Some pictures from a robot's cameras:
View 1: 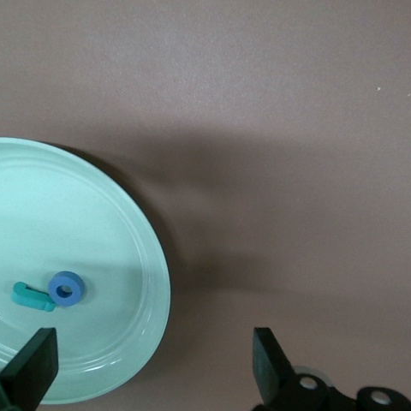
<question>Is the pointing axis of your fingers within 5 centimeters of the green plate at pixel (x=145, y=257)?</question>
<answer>yes</answer>
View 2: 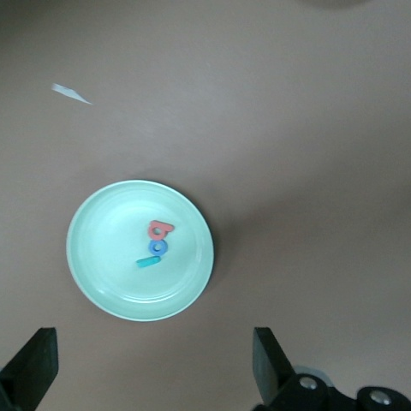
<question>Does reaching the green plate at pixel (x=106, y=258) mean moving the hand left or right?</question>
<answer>left</answer>
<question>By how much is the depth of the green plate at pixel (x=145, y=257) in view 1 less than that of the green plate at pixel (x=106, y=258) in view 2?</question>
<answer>24.6 centimeters</answer>
